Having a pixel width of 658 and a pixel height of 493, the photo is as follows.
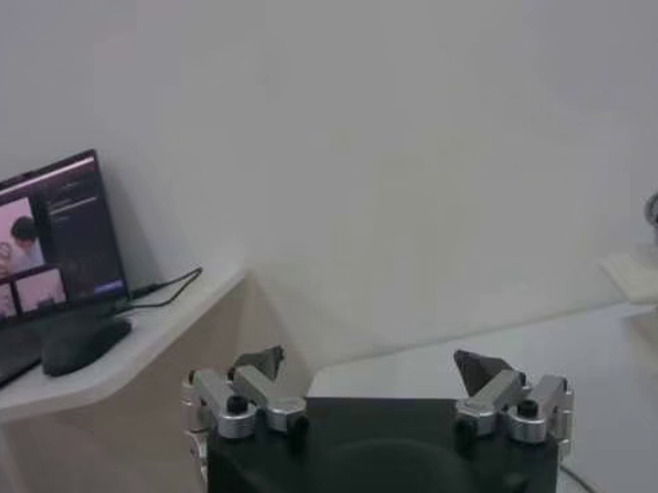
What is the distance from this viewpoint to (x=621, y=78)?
1.796 feet

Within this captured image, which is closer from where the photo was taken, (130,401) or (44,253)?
(44,253)

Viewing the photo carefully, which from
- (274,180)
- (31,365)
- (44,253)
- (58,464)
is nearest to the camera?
(31,365)

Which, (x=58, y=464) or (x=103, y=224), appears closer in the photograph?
(x=103, y=224)

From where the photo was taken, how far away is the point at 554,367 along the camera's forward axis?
0.531 m

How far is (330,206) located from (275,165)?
104mm

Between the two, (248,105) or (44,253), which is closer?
(248,105)

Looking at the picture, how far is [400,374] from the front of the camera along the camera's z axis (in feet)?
2.100

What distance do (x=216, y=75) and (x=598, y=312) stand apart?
2.146 feet

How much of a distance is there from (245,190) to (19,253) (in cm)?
40.4

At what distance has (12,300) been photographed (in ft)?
2.532

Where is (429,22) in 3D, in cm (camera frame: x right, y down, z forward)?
(13.5, -29.9, 58.0)

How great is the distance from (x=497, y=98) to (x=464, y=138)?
68mm

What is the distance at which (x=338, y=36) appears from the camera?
610 millimetres

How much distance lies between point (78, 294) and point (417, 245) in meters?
0.547

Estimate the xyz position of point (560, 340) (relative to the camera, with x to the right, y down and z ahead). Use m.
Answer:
(0.315, 0.128, 0.578)

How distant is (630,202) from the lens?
582 mm

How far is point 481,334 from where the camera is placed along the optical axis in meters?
0.665

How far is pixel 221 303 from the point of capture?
2.470 feet

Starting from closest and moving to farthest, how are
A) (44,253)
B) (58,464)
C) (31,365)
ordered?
1. (31,365)
2. (44,253)
3. (58,464)

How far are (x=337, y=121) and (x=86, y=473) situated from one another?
864 mm

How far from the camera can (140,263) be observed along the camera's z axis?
767 millimetres

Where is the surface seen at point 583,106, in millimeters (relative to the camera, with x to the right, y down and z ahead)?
(339, -186, 565)
